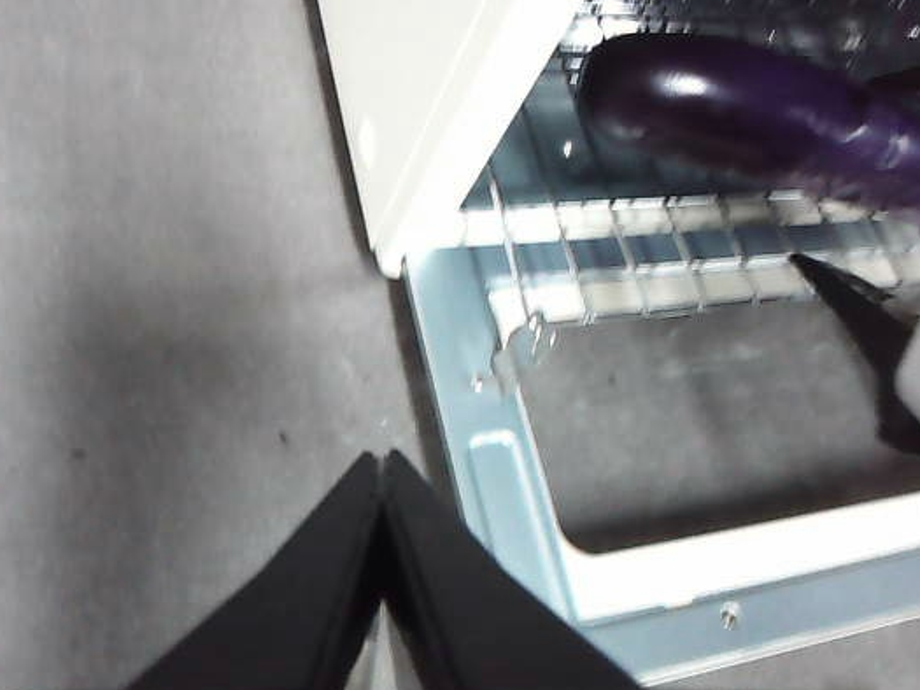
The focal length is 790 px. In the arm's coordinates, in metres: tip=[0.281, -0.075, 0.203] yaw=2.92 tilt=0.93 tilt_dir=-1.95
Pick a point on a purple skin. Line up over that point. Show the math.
Purple skin: pixel (717, 104)
Where the gripper would land: (279, 643)
Gap right in the picture: about 0.110 m
Gap up in the picture: about 0.132 m
Picture right, in the arm's axes = (cos(yaw), sin(yaw)) = (cos(2.92), sin(2.92)) = (-0.976, 0.220)
Picture up, in the arm's axes = (-sin(yaw), cos(yaw)) = (-0.220, -0.976)
Move = gap right * picture right + gap up * picture up = 0.110 * (-0.976, 0.220) + 0.132 * (-0.220, -0.976) = (-0.136, -0.105) m
Goal = tip + move = (0.281, -0.075) + (-0.136, -0.105) = (0.145, -0.180) m
Distance to move = sqrt((-0.136)^2 + (-0.105)^2) = 0.172 m
Lined up before moving (within 0.02 m)? 0.172 >= 0.02, so no
